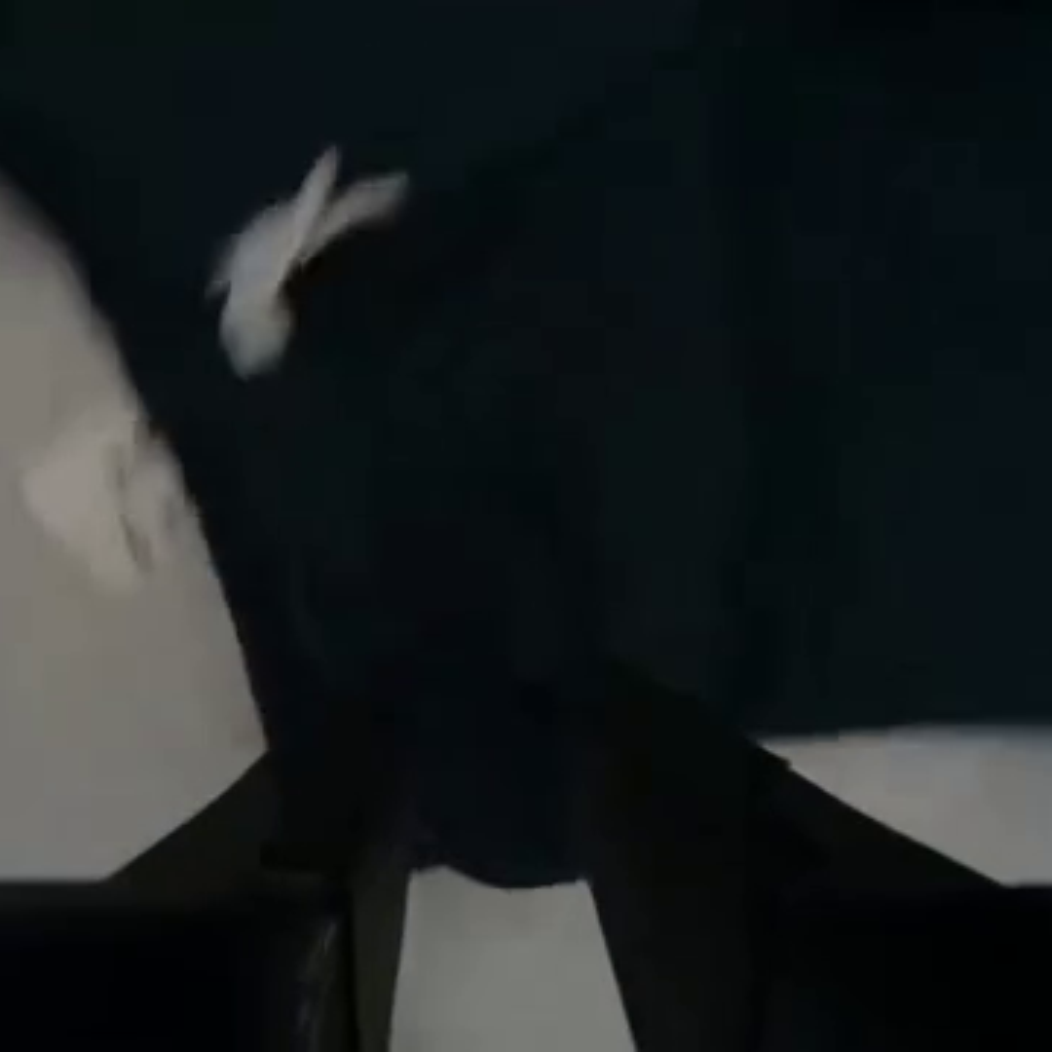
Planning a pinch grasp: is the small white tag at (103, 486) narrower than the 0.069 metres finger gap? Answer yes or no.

yes

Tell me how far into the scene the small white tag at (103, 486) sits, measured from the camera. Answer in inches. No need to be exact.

It's 9 inches away.

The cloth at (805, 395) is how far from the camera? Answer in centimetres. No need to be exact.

It's roughly 21 centimetres from the lens.

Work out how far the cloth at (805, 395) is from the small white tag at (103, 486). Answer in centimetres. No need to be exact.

16 centimetres

